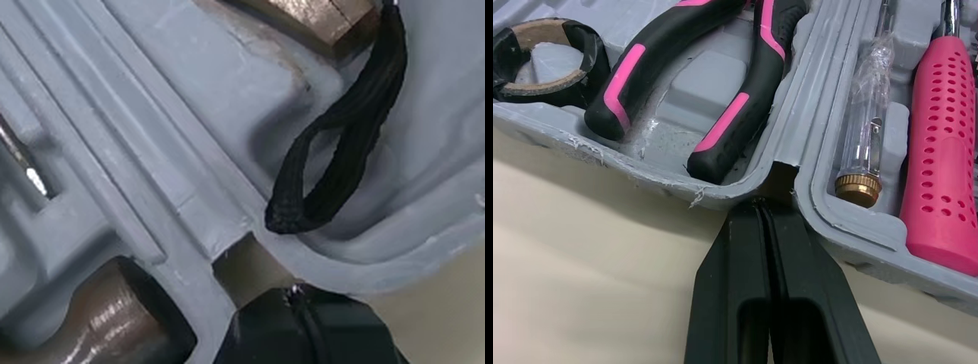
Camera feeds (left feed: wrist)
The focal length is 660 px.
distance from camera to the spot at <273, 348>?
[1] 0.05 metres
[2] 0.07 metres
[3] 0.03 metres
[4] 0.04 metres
2
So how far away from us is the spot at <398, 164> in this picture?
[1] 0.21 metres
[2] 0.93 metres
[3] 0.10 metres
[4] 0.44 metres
3
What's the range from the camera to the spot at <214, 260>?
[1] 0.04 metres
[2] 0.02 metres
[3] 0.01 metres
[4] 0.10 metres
4
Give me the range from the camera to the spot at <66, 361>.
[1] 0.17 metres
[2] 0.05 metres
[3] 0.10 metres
3
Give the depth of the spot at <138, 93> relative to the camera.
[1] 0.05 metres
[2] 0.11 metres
2
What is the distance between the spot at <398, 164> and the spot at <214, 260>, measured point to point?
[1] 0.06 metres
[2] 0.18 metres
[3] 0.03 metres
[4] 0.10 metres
3
